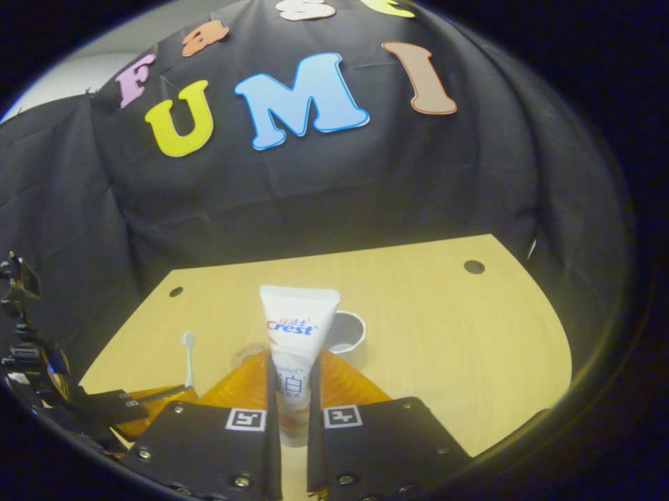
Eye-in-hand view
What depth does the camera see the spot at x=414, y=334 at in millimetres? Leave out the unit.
341
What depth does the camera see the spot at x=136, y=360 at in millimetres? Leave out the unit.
295
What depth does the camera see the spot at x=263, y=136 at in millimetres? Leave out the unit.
574
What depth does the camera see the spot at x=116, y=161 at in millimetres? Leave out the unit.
604
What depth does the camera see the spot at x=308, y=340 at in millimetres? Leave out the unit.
109
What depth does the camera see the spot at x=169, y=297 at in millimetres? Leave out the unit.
524
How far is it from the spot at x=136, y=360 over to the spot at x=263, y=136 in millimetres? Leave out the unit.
741
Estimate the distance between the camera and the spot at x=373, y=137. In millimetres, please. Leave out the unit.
543
